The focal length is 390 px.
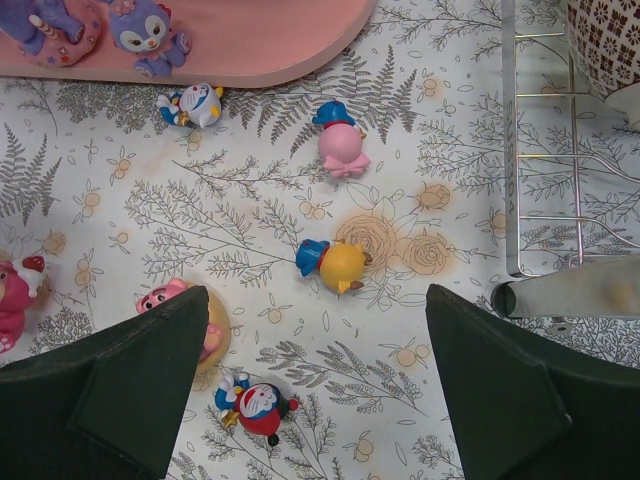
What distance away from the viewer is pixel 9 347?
258mm

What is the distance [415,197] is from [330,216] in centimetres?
5.9

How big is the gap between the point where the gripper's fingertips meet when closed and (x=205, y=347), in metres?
0.117

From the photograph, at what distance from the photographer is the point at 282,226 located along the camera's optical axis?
275 millimetres

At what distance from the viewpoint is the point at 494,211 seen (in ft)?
0.835

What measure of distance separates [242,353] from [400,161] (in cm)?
16.9

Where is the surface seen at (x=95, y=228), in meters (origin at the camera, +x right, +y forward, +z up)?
(-0.172, 0.298, 0.012)

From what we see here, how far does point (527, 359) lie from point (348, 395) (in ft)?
0.608

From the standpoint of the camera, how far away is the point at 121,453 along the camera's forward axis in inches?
3.30

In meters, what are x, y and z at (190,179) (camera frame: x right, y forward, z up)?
(-0.097, 0.293, 0.049)

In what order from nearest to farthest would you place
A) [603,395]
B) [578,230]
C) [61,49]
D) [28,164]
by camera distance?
1. [603,395]
2. [578,230]
3. [61,49]
4. [28,164]

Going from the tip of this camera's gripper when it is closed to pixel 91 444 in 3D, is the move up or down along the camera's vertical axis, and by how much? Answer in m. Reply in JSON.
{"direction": "down", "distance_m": 0.019}

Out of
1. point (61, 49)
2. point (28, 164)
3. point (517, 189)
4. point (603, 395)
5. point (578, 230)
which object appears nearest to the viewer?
point (603, 395)

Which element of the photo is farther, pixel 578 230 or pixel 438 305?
pixel 578 230

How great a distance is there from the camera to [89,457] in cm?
7.3

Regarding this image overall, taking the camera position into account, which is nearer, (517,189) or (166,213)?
(517,189)

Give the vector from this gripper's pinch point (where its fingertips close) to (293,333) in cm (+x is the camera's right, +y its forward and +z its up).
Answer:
(-1.6, 11.1, -4.0)

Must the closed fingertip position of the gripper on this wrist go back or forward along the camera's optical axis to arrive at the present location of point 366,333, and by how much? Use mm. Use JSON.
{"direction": "forward", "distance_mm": 103}

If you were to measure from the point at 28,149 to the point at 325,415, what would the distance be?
317mm

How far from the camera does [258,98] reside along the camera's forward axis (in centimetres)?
29.7

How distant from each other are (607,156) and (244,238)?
0.806 ft

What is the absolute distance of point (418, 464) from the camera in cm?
23.3

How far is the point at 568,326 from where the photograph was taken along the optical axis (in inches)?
9.20

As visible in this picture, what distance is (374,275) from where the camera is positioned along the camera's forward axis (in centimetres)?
25.9

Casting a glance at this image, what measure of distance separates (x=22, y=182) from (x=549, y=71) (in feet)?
1.341

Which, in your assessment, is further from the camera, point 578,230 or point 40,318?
point 40,318

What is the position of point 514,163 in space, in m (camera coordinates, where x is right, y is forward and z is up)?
(0.103, 0.207, 0.043)
